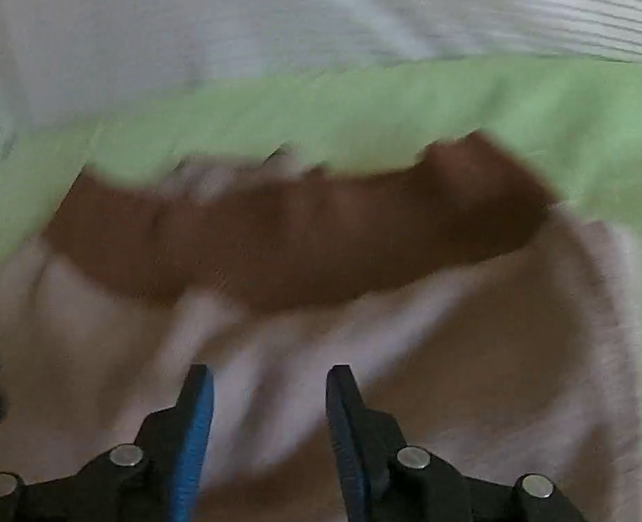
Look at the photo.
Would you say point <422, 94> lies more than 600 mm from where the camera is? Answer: no
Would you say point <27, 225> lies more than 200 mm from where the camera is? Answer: yes
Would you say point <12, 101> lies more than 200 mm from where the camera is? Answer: yes
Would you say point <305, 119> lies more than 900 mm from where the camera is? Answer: no
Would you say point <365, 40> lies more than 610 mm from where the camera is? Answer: no
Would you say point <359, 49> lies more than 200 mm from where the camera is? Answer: yes
